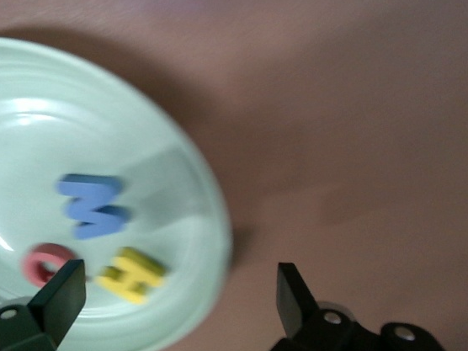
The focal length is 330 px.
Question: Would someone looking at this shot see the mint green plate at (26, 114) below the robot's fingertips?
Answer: No

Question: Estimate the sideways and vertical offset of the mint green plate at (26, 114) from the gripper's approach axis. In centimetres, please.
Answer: Left: 7.8 centimeters; up: 8.3 centimeters

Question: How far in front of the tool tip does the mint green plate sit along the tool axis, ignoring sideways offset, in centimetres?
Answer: 0.5 centimeters

